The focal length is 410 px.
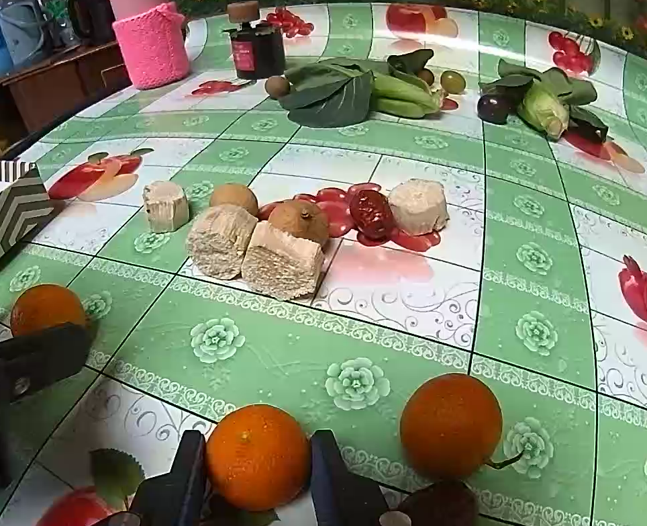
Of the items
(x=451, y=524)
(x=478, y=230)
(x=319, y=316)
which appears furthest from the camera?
(x=478, y=230)

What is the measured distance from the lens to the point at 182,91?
42.4 centimetres

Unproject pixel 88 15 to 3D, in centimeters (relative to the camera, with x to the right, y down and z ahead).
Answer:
(-75.9, -94.3, 112.0)

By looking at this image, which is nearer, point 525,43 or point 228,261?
point 228,261

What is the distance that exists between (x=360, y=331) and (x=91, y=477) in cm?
11.4

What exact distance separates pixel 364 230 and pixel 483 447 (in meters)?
0.119

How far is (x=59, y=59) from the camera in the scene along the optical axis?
1.159 meters

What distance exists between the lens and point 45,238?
0.732 feet

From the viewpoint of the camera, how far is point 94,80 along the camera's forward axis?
1.226 m

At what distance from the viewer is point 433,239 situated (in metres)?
0.201

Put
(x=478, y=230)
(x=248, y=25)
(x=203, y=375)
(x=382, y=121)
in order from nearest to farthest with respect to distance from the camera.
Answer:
(x=203, y=375), (x=478, y=230), (x=382, y=121), (x=248, y=25)

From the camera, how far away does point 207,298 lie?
17.5 centimetres

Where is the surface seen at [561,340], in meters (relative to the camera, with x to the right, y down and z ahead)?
(0.104, 0.028, 0.155)

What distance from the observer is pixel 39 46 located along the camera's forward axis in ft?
3.755

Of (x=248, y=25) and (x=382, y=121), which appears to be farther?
(x=248, y=25)

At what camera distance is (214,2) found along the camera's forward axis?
114.5 cm

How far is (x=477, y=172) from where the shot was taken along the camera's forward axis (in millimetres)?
255

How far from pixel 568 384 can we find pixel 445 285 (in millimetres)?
68

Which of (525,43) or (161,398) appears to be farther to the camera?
(525,43)

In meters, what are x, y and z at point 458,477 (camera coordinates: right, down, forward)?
(0.041, 0.059, 0.103)

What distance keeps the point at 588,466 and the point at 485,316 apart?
0.245 ft

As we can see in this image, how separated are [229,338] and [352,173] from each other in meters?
0.137

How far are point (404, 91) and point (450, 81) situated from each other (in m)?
0.101
